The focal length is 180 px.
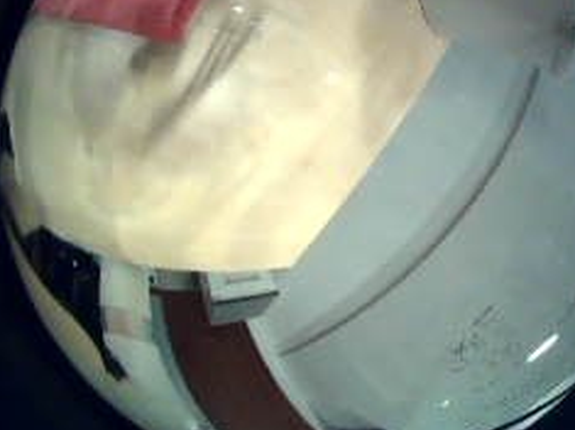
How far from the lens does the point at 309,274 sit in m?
1.06

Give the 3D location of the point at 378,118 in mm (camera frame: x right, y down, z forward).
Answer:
(131, -136, 218)

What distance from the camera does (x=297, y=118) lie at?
18.1cm

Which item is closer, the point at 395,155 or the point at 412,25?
the point at 412,25

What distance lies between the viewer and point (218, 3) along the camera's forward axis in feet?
0.25

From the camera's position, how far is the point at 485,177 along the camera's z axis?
1.268 feet

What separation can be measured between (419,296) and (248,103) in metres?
0.82

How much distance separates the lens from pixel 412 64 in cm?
16.1

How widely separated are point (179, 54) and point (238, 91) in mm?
62

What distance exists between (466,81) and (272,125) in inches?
31.71

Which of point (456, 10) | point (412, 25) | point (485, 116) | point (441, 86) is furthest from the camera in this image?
point (441, 86)

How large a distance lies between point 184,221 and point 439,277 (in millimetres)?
764

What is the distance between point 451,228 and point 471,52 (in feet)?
2.44

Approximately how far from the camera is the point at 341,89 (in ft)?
0.55

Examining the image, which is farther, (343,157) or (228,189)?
(343,157)

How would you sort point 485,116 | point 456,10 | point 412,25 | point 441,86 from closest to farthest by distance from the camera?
point 456,10, point 412,25, point 485,116, point 441,86

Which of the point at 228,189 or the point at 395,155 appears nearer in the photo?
the point at 228,189

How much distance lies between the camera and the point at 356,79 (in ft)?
0.53

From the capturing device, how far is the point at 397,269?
2.214ft

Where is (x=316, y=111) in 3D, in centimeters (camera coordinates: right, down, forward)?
(3.0, -11.5, 18.1)

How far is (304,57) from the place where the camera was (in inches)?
5.12

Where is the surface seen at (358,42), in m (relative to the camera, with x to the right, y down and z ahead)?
(0.070, -0.180, 0.126)

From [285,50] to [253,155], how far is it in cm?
11.5
